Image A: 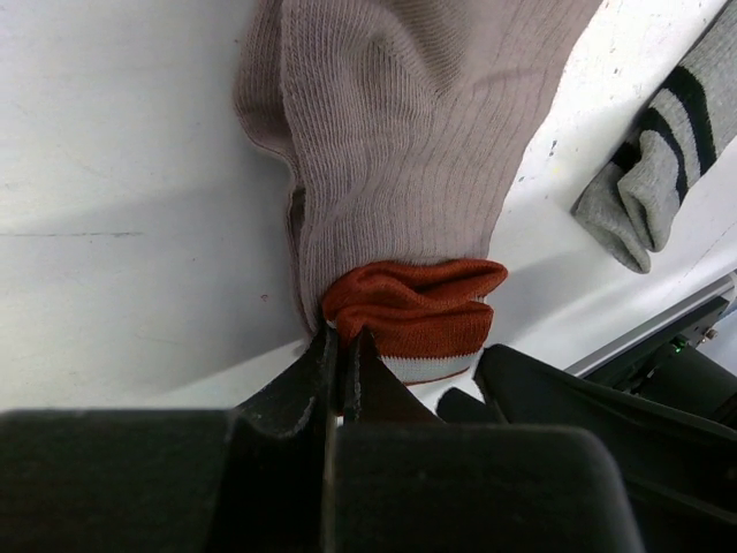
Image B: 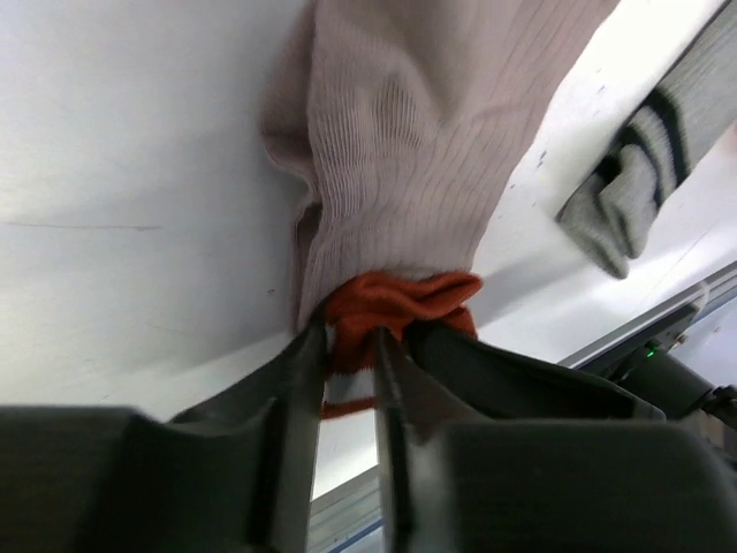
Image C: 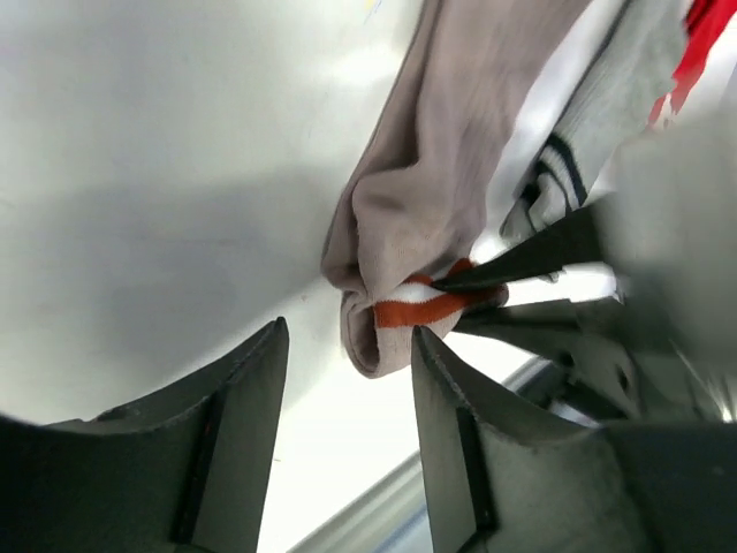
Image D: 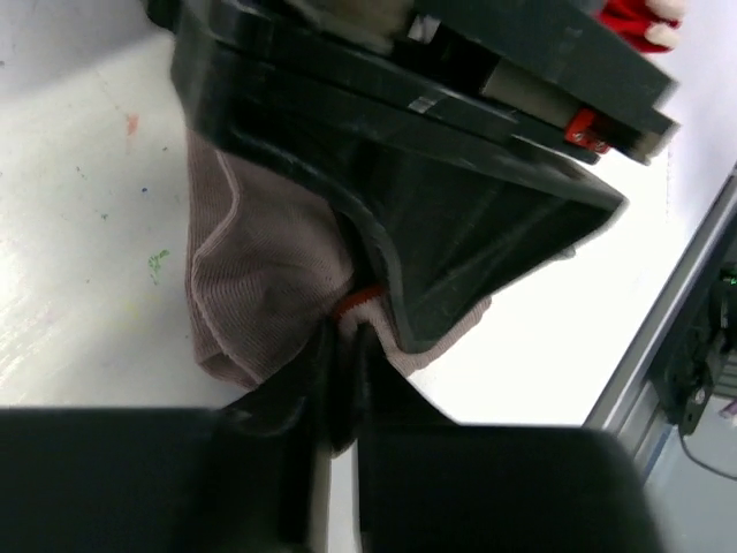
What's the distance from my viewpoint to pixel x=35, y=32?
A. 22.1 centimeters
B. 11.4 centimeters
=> B.
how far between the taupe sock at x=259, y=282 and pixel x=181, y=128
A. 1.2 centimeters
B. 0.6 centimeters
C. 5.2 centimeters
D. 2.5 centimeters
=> C.
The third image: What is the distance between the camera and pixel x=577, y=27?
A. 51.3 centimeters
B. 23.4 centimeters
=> B.
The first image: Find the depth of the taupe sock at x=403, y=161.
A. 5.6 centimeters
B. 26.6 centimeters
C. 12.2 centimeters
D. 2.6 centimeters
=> C.
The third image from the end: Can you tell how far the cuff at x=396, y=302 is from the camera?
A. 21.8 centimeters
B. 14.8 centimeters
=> B.
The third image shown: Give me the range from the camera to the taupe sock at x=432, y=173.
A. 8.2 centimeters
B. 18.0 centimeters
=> B.
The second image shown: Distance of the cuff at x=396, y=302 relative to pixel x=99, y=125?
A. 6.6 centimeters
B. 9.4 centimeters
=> B.
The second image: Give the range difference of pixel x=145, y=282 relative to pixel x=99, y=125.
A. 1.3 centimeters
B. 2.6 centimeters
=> B.
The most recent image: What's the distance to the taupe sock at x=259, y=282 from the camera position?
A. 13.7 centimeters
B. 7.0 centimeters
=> A.
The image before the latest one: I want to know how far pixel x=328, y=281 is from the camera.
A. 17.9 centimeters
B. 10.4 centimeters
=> A.
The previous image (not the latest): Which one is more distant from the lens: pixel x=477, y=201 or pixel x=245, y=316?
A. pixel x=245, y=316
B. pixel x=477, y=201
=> B.
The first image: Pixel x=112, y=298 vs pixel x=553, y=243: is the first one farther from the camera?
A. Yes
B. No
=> B.
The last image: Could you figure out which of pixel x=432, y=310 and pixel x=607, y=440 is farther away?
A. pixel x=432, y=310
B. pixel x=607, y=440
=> A.
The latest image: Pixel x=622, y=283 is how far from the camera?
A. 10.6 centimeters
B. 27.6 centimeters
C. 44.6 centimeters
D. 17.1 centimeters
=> B.
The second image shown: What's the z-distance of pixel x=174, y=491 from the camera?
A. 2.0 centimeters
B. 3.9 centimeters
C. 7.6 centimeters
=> B.
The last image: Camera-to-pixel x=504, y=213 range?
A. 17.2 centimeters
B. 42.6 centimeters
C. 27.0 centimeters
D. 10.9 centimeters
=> D.
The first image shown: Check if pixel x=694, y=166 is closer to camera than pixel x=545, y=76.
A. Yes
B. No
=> B.
